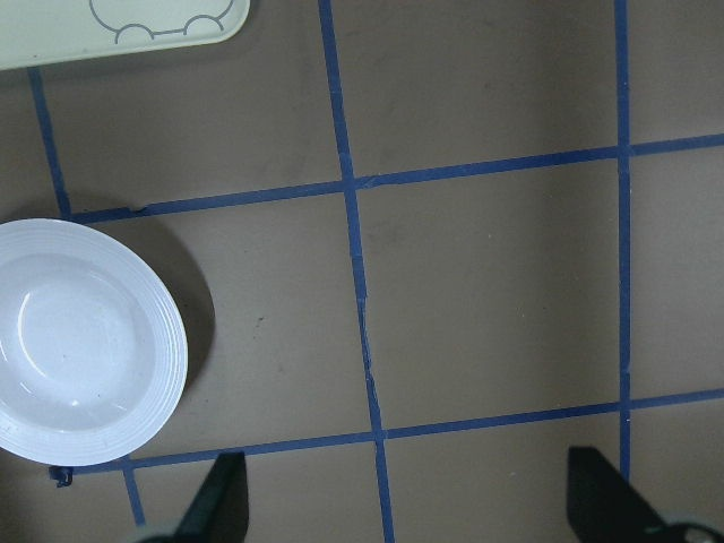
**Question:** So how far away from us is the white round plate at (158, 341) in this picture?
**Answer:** ~45.1 cm

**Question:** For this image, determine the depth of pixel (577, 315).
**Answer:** ~48.2 cm

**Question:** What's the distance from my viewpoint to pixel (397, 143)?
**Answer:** ~44.4 cm

